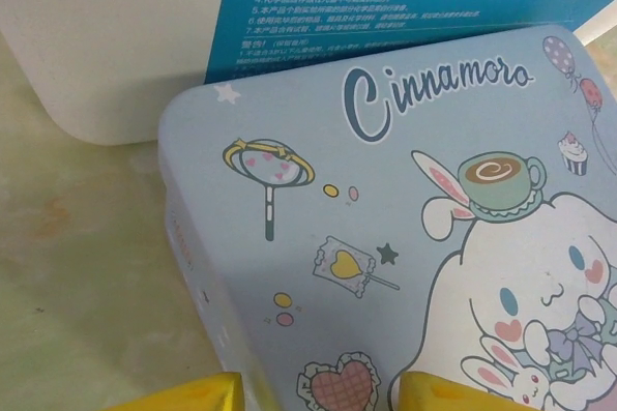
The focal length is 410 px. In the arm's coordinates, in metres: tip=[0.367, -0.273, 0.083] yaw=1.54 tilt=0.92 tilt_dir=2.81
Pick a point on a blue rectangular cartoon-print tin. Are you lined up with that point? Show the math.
Blue rectangular cartoon-print tin: pixel (429, 208)
Going straight down, the gripper lands at: (319, 367)
Offset right in the image ≈ 0.030 m
Offset up in the image ≈ 0.043 m
Image right, in the arm's axes = (cos(yaw), sin(yaw)) = (cos(1.54), sin(1.54)) = (0.031, 1.000)
Image up, in the arm's axes = (-sin(yaw), cos(yaw)) = (-1.000, 0.031)
Move = offset right × image right + offset up × image up = 0.030 × (0.031, 1.000) + 0.043 × (-1.000, 0.031) = (-0.042, 0.031) m
Target = tip + move = (0.367, -0.273) + (-0.042, 0.031) = (0.325, -0.242) m
Length of the move = √((-0.042)² + 0.031²) = 0.052 m
Lined up (within 0.02 m)? 0.052 ≥ 0.02, so no
